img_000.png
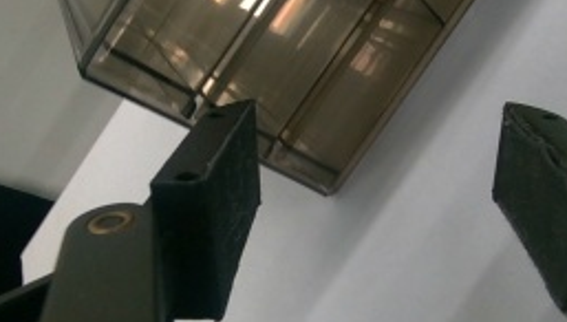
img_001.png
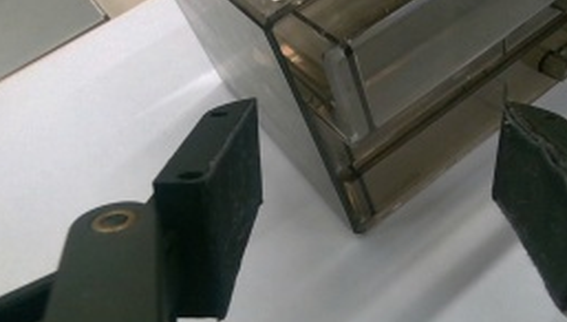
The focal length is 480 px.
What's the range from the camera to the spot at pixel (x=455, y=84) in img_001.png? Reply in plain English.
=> The spot at pixel (x=455, y=84) in img_001.png sits about 163 mm away.
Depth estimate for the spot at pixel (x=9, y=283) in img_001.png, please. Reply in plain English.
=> It's 234 mm away.
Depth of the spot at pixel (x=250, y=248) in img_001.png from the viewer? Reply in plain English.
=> Looks like 202 mm.
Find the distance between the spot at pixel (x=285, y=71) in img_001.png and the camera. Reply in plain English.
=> Maybe 120 mm.
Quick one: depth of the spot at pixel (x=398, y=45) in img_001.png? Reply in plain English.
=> Approximately 111 mm.
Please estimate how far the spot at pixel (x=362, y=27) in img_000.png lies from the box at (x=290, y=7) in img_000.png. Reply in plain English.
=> Close to 28 mm.
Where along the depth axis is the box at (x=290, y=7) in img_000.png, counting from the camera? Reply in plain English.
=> 151 mm, roughly.
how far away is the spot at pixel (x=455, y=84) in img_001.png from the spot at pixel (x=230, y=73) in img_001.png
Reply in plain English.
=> About 105 mm, straight-line.
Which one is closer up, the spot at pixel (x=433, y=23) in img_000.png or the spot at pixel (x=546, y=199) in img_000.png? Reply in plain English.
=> The spot at pixel (x=546, y=199) in img_000.png, by the look of it.
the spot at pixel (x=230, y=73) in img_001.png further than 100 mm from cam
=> yes
